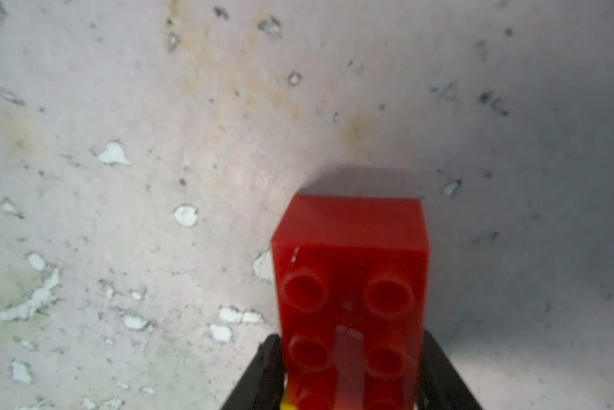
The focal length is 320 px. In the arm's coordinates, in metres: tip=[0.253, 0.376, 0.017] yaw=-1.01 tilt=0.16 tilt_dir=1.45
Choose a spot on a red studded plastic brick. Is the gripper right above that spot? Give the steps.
Red studded plastic brick: at (350, 245)
Going straight down, the gripper lands at: (341, 344)
Gap right in the picture ≈ 0.003 m
Gap up in the picture ≈ 0.045 m
Picture right, in the arm's axes = (cos(yaw), sin(yaw)) = (cos(-1.01), sin(-1.01)) = (0.532, -0.847)
Picture up, in the arm's axes = (-sin(yaw), cos(yaw)) = (0.847, 0.532)
Move = gap right × picture right + gap up × picture up = 0.003 × (0.532, -0.847) + 0.045 × (0.847, 0.532) = (0.040, 0.021) m
Goal = tip + move = (0.253, 0.376) + (0.040, 0.021) = (0.293, 0.397) m
Length of the move = √(0.040² + 0.021²) = 0.045 m
Lined up (within 0.02 m)? 0.045 ≥ 0.02, so no
